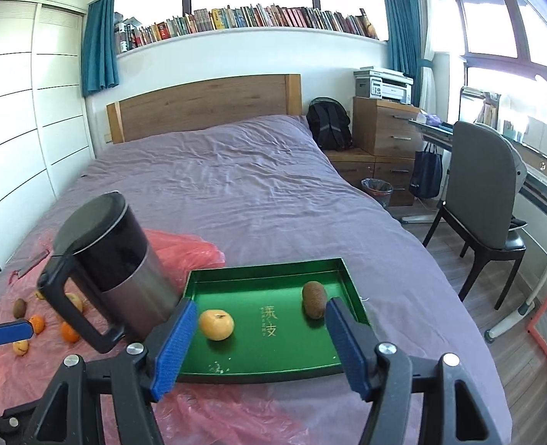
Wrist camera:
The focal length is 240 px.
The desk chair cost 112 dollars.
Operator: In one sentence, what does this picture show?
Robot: A bedroom with a grey-covered bed, on which a green tray, a black and silver kettle and some small round items on pink plastic are laid out in front of a gripper.
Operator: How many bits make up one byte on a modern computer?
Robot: Eight bits
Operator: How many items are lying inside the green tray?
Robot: There are two items inside the green tray.
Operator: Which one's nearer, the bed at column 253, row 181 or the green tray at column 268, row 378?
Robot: the green tray
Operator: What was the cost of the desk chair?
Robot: The desk chair cost 112 dollars.
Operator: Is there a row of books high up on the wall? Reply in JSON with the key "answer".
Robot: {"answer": "yes"}
